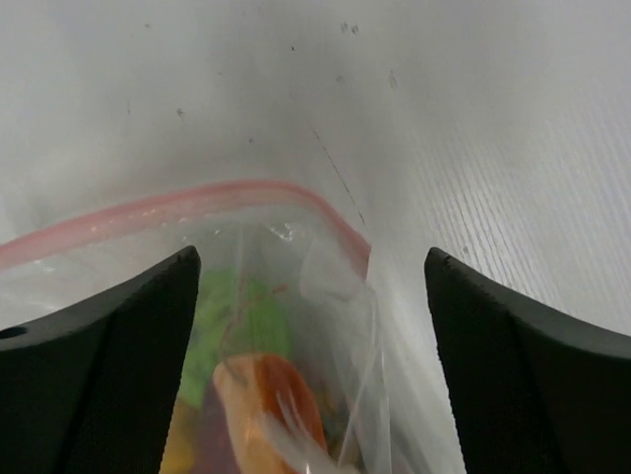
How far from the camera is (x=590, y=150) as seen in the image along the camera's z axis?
0.707 ft

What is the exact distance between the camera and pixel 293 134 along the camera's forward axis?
0.24m

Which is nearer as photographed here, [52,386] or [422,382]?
[52,386]

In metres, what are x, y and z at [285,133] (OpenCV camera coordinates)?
(-0.017, -0.061, 0.239)

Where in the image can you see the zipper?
[178, 204]

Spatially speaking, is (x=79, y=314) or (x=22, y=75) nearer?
(x=79, y=314)

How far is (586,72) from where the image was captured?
0.21 m

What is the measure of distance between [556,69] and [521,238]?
0.297ft

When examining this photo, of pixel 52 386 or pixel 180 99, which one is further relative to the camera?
pixel 180 99

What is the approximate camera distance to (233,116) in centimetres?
24.2

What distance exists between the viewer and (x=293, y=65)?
9.14 inches

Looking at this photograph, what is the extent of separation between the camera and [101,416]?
0.268 ft

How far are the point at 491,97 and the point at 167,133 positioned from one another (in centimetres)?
18.8

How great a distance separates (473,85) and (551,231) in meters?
0.09

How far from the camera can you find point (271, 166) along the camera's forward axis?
24.3 cm

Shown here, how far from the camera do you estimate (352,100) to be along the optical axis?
0.23 m

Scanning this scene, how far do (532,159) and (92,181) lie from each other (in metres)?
0.27

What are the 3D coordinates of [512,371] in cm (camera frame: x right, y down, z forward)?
(4.0, 2.7, 8.5)
